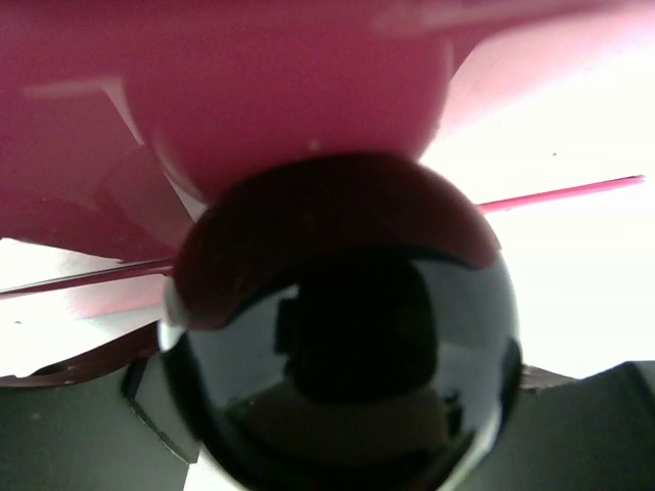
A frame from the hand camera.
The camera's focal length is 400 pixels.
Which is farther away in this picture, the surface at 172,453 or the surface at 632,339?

the surface at 632,339

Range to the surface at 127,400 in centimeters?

8 cm

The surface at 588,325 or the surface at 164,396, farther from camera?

the surface at 588,325

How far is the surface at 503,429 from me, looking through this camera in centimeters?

5 cm

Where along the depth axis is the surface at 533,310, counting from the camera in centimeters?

20 cm

